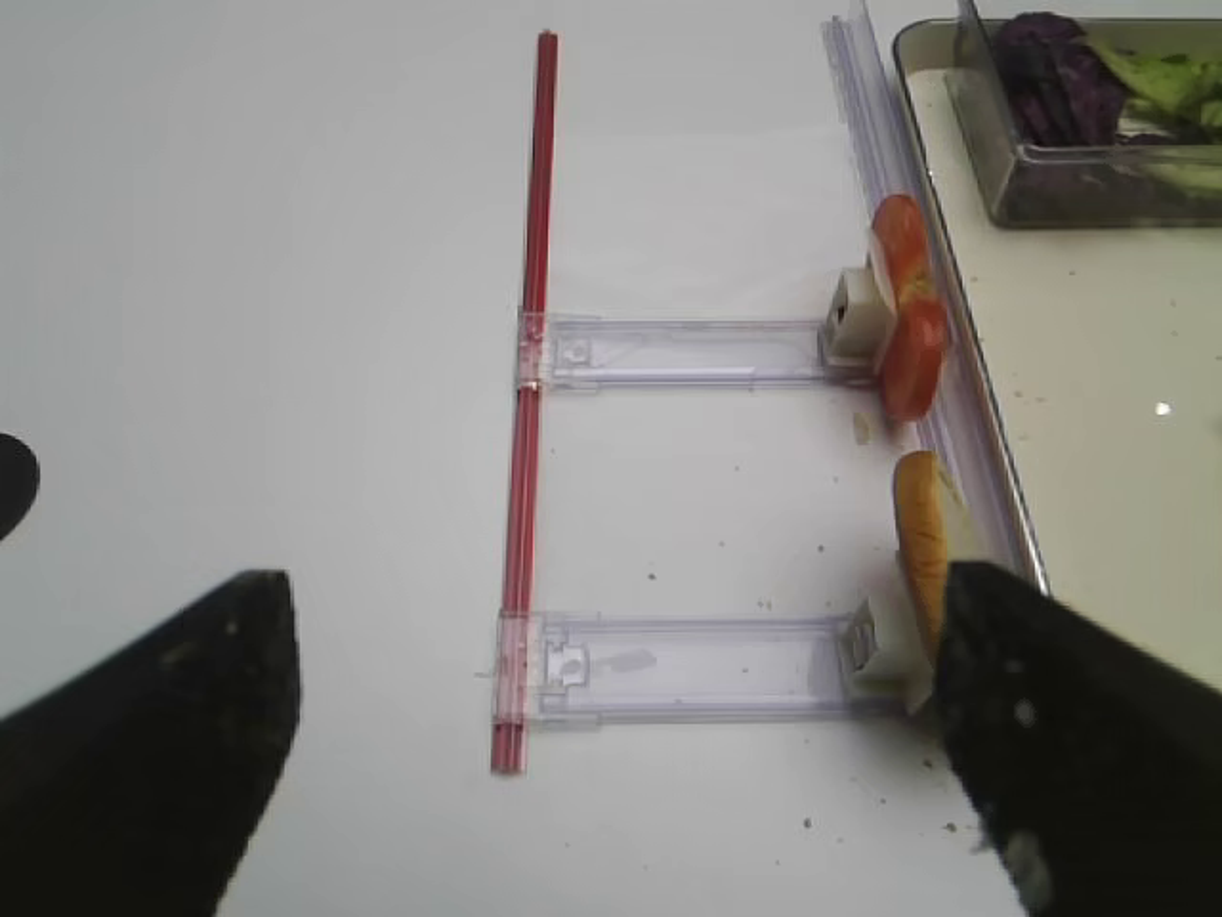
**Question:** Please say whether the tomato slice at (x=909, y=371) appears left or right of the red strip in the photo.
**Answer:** right

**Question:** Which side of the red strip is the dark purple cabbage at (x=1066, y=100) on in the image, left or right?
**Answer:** right

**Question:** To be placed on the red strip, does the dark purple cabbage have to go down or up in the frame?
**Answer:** down

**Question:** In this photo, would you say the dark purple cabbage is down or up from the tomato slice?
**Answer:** up

